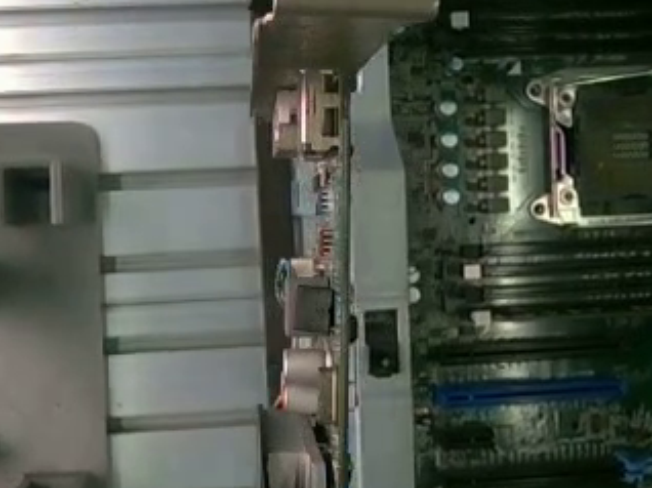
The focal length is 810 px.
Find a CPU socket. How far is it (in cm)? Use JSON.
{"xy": [632, 134], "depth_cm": 38.5}
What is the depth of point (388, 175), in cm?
23.0
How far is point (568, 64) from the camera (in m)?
0.382
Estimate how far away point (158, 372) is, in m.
0.401
